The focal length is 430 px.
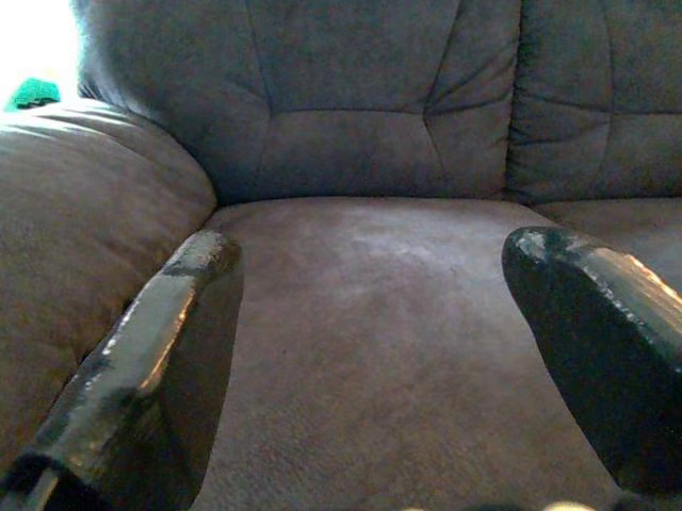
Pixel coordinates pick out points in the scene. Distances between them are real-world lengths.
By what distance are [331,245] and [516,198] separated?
1.213 ft

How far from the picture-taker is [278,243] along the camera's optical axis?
1.444ft

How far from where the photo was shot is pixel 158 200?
0.454m

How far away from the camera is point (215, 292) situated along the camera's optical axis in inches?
2.93

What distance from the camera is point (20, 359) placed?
0.790 feet

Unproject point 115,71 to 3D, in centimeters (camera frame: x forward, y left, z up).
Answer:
(58.0, 30.1, 23.8)

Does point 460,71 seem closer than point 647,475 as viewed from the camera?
No

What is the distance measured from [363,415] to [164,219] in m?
0.302

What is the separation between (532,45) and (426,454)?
62.1 centimetres

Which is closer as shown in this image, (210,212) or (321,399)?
(321,399)

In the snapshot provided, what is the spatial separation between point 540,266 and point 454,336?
23.5 centimetres

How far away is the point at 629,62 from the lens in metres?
0.625

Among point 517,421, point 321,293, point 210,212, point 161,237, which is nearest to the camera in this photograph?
point 517,421

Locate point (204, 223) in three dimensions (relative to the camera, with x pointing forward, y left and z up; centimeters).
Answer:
(54.4, 17.0, 3.1)

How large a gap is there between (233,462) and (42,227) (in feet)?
0.692

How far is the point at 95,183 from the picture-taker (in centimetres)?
38.3

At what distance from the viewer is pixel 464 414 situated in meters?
0.259

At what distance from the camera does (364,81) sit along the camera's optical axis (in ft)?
1.965

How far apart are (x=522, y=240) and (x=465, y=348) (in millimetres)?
224

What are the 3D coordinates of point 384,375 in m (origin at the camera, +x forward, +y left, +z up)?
(0.280, -0.030, -0.084)

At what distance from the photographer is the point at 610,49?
0.625m

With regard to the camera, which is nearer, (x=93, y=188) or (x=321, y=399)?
(x=321, y=399)

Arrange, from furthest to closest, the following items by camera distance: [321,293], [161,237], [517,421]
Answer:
1. [161,237]
2. [321,293]
3. [517,421]
